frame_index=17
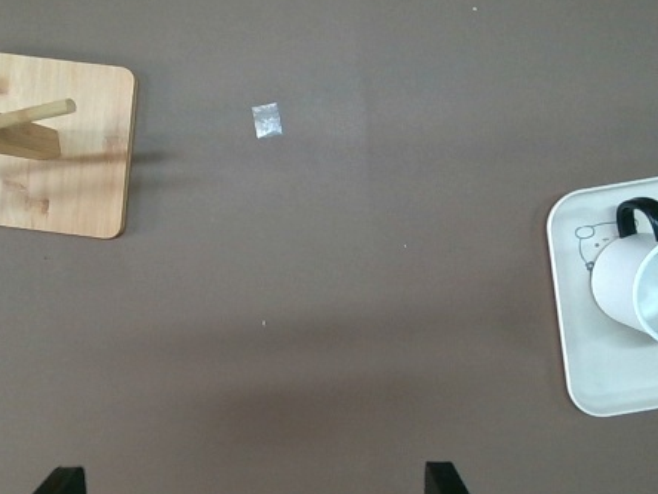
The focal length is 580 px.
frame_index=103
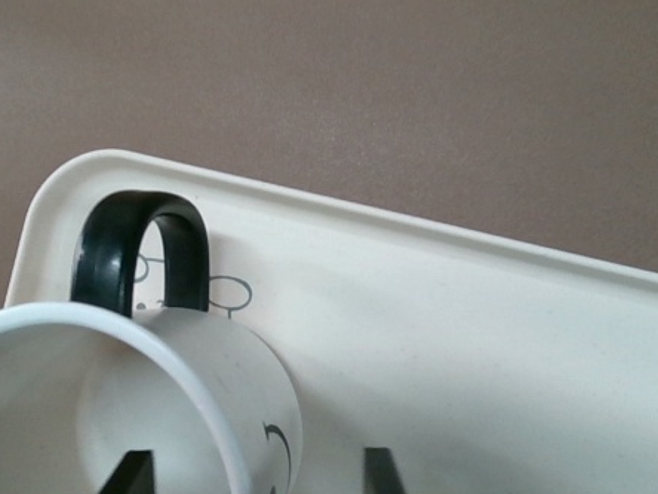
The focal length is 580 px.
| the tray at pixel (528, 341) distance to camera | 0.190 m. |
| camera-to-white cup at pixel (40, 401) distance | 0.176 m. |
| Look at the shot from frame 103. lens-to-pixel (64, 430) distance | 0.190 m. |
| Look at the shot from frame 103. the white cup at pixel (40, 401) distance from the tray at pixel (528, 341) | 0.158 m. |
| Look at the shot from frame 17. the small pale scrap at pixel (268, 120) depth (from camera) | 0.532 m. |
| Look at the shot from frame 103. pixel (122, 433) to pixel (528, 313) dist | 0.147 m. |
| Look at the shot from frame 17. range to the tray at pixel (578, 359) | 0.554 m. |
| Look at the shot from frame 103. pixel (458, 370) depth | 0.192 m. |
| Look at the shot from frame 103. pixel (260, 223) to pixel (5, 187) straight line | 0.104 m. |
